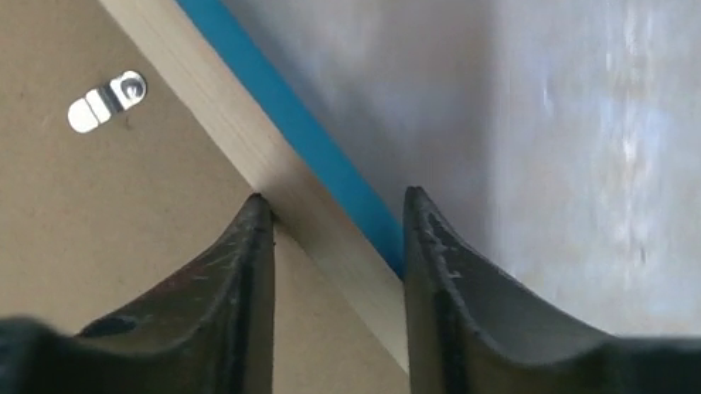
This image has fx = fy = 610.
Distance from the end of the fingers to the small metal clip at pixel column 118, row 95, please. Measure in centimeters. approximately 6.7 cm
